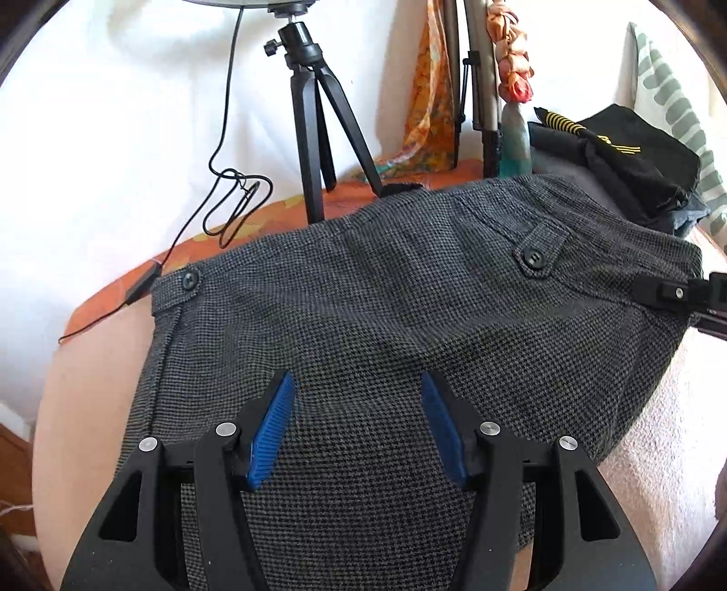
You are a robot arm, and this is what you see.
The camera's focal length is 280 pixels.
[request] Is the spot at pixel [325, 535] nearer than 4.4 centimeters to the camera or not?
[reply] Nope
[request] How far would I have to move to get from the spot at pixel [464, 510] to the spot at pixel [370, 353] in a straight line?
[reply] 9.3 centimeters
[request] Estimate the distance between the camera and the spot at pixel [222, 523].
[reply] 4.0 centimeters
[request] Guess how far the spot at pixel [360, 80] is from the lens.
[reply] 24.5 centimeters
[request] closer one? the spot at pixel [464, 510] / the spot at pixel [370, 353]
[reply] The spot at pixel [464, 510]
